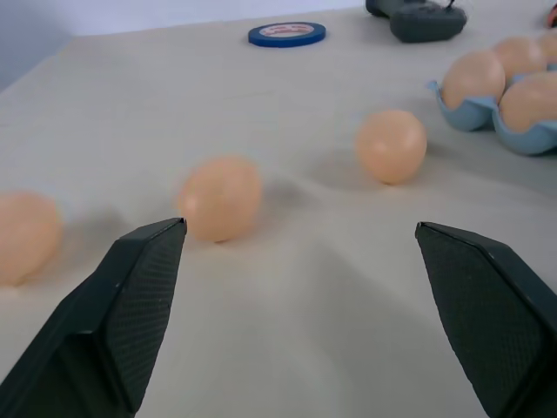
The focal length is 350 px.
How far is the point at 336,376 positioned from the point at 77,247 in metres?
0.143

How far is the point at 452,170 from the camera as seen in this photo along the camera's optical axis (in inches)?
8.32

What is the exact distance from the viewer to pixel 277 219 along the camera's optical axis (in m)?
0.182

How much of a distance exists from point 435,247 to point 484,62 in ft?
0.673

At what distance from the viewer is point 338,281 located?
0.144 metres

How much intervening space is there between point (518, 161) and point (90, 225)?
0.261m

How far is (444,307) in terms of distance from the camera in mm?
87

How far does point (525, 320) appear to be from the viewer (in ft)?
0.198

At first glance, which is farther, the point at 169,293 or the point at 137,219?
the point at 137,219

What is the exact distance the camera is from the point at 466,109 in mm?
237

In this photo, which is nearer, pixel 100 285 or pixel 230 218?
pixel 100 285

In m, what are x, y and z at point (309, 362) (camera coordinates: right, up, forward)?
(0.010, -0.051, 0.115)

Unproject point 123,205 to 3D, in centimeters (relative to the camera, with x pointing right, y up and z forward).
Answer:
(-9.0, 0.3, 19.9)

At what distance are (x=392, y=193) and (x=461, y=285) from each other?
11.8 centimetres

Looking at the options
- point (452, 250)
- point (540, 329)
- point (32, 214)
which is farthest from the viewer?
point (32, 214)

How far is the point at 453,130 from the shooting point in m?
0.256

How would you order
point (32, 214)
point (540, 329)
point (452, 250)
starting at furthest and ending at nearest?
1. point (32, 214)
2. point (452, 250)
3. point (540, 329)

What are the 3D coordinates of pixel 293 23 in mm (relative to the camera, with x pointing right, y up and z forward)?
(25, 309, 566)

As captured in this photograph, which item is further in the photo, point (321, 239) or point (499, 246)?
point (321, 239)

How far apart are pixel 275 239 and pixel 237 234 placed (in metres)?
0.019

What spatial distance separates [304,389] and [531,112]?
0.209m

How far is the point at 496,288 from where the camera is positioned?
0.067 m

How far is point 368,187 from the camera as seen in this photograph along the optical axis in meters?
0.198
